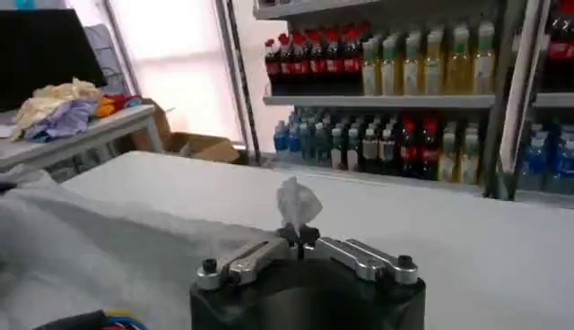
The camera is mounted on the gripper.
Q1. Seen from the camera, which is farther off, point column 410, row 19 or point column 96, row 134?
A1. point column 410, row 19

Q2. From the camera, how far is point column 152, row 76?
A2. 2.6 m

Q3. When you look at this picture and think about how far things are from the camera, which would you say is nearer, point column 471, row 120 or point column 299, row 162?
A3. point column 471, row 120

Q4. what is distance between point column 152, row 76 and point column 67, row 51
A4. 1.4 m

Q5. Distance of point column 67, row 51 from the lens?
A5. 1.2 m

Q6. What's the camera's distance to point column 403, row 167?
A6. 1.2 m

